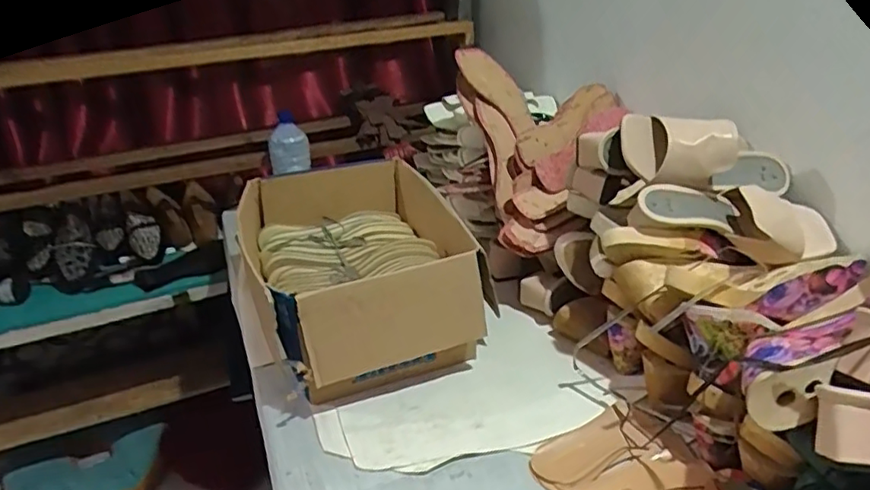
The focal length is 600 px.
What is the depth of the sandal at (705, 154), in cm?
73.4
